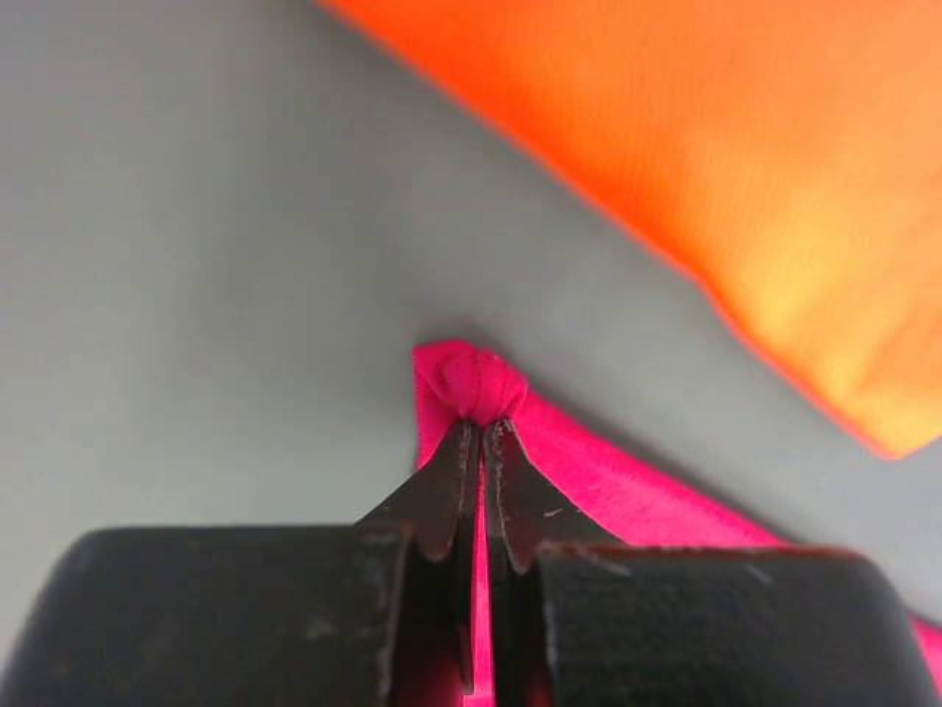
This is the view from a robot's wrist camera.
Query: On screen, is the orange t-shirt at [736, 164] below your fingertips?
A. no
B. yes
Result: A
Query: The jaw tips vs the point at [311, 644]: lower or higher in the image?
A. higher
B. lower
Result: A
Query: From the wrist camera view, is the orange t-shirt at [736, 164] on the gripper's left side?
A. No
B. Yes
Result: A
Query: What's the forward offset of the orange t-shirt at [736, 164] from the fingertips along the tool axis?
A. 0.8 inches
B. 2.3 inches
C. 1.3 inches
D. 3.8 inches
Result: A
